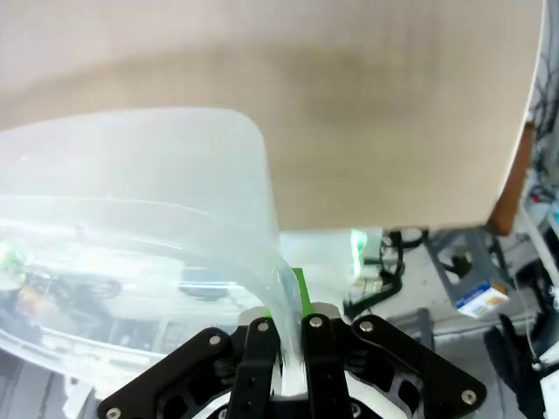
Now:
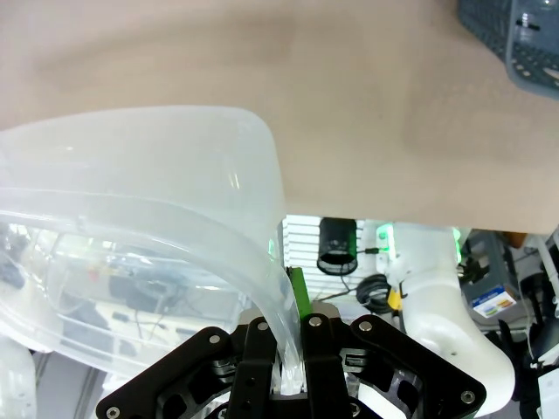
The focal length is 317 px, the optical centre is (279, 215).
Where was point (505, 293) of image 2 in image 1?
[492, 290]
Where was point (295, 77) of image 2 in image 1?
[20, 88]
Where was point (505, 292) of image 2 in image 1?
[492, 289]
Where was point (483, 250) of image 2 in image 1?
[465, 244]
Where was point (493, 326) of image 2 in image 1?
[491, 321]
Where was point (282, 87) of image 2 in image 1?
[17, 103]
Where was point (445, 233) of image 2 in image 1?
[334, 238]
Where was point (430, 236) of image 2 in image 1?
[308, 244]
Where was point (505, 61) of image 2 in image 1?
out of view
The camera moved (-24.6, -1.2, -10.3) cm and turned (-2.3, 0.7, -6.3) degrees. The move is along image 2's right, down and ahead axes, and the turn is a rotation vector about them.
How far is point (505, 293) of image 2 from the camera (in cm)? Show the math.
Same point in image 1: (492, 290)
Lens distortion: too large to triangulate
Depth: about 123.9 cm
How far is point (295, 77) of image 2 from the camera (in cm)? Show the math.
Same point in image 1: (20, 88)
Lens distortion: too large to triangulate
Depth: about 30.1 cm
